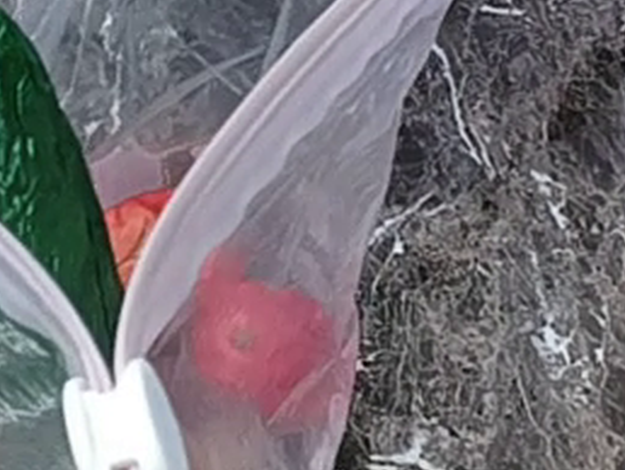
Query: So how far away from us is the white slider at (119,449) in this picture? [m] No need to be exact.
Result: 0.09
Query: From this vantage point, how far off is the zipper at (265,124)? [m] No need to be exact.
Result: 0.12
Query: which is deeper the spot at (83,398) or the spot at (606,374)
Result: spot at (606,374)
Query: How far do you reckon the white slider at (119,449) is from the zipper at (265,124)? [m] No need to be exact.
Result: 0.05
Query: What's the camera's distance to the spot at (611,405)? [m] No need to be exact.
Result: 0.48
Query: Which is further into the scene, the spot at (592,463) or the spot at (505,107)?
Result: spot at (505,107)
Query: distance from camera to the spot at (485,357)? [m] No need to be exact.
Result: 0.47
Query: From where this photo was taken, how far away is the spot at (531,398)? [m] No need to be exact.
Result: 0.46
